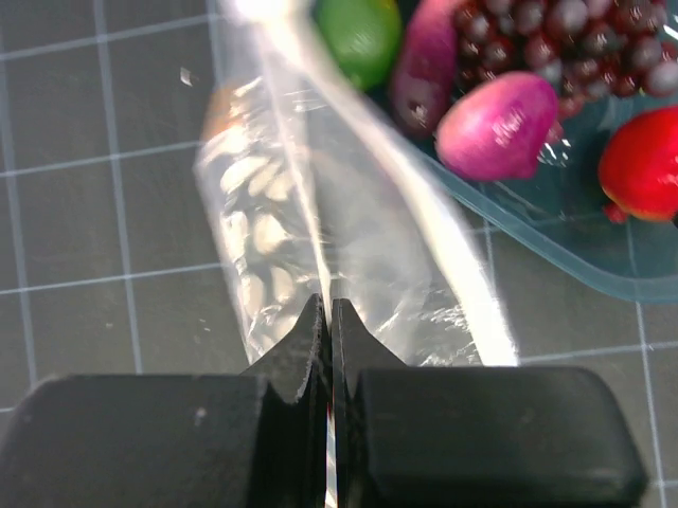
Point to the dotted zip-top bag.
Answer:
[275, 243]

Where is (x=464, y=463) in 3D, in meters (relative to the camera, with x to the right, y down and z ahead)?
(0.009, 0.015, 0.030)

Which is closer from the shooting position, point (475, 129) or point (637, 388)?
point (475, 129)

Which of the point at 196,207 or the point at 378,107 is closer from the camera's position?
the point at 378,107

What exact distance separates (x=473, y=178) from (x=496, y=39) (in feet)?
0.290

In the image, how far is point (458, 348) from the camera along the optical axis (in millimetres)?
239

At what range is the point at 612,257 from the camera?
32.6cm

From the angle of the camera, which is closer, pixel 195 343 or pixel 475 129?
pixel 475 129

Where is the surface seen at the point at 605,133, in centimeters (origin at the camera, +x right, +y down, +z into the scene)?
(21.0, -9.7, 32.6)

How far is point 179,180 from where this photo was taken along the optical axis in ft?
1.187

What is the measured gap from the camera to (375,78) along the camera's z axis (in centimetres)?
30.1

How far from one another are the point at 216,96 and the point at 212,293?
0.171m

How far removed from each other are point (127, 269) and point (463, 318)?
11.44 inches

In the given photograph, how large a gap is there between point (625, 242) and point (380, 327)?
22.7 centimetres

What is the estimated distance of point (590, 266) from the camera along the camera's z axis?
0.257 m

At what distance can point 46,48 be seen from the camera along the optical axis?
374 millimetres

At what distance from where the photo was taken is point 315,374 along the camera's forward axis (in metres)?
0.083

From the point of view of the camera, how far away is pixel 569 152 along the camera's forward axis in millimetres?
329
